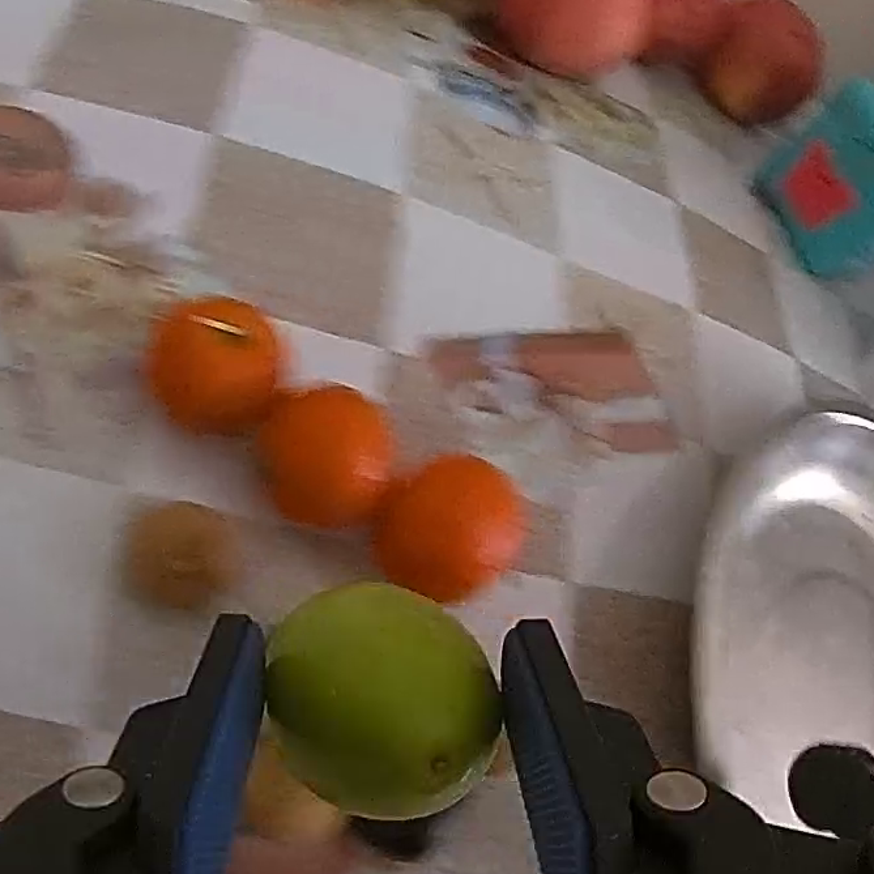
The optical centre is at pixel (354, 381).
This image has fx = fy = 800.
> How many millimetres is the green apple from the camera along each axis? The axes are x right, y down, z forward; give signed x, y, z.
(1, 40, 107)
